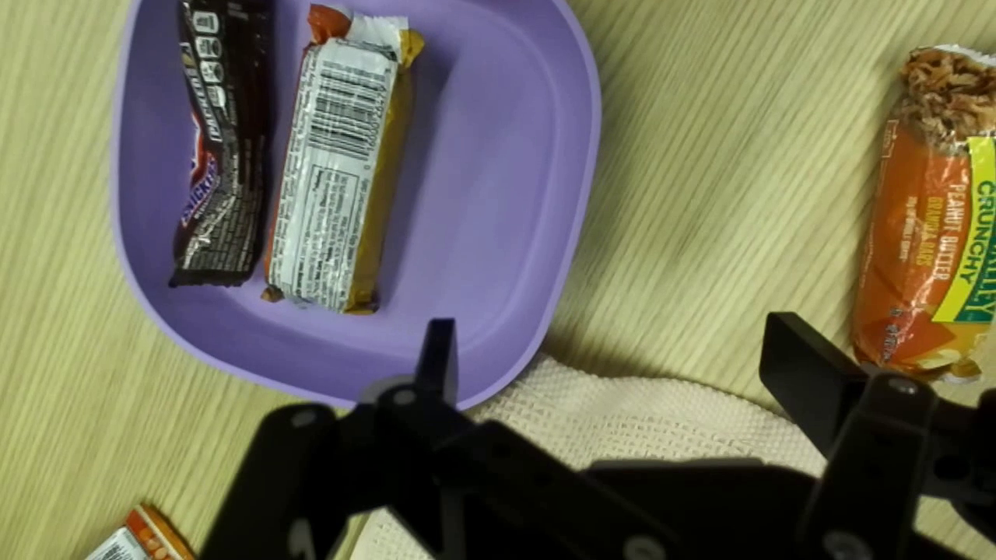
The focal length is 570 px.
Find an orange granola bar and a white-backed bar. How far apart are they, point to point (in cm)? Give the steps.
Orange granola bar: pixel (925, 250), depth ≈ 20.3 cm
White-backed bar: pixel (334, 170), depth ≈ 21.5 cm
Gap across the image ≈ 21.7 cm
Depth gap = 21.5 − 20.3 = 1.2 cm
Total distance = √(gap across the image² + depth gap²) = √(21.7² + 1.2²) = 21.7 cm
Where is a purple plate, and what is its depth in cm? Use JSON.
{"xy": [499, 195], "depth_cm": 24.0}
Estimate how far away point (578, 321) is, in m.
0.250
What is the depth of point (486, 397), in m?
0.229
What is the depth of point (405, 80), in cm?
21.6
